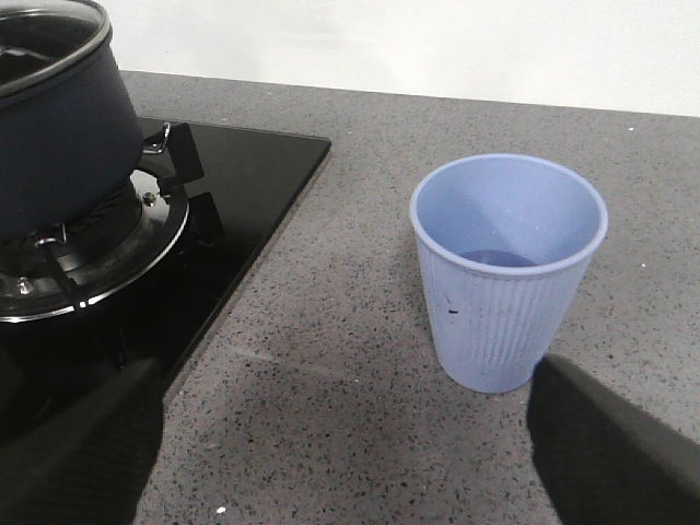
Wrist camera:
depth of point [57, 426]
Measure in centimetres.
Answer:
8.1 cm
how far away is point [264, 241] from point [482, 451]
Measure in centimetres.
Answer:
20.7 cm
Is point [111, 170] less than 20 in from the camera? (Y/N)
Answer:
Y
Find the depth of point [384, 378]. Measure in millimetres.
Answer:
304 mm
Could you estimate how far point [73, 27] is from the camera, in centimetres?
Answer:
32.7 cm
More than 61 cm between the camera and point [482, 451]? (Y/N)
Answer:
N
